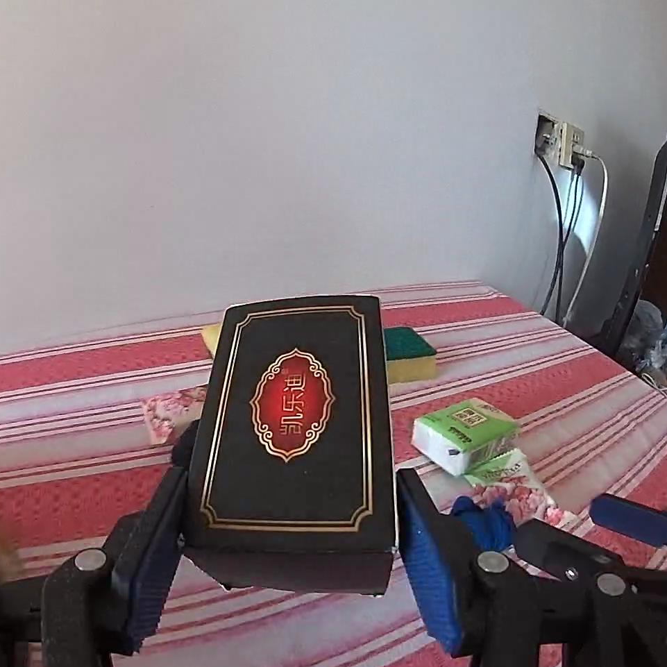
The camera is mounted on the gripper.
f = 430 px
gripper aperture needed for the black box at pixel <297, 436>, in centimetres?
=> 5.5 centimetres
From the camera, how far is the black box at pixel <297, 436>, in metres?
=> 0.118 metres
